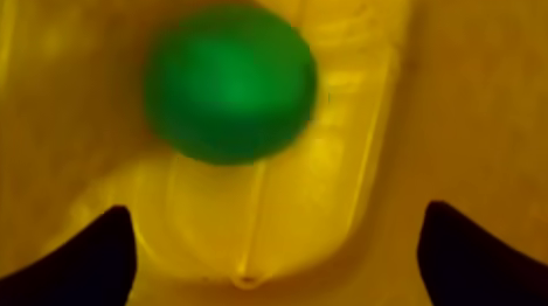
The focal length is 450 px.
**How far would I have to move to get from the pear at (230, 84) to the yellow basket at (511, 90) in a straight line? (in mm)**
107

**Is the spot at pixel (403, 252) more in the foreground than the pear at (230, 84)?**
No.

**Find the depth of the yellow basket at (511, 90). (in mm)**
157

**Between the spot at pixel (497, 120) and the spot at pixel (69, 62), which is nearer the lens?**
spot at pixel (69, 62)

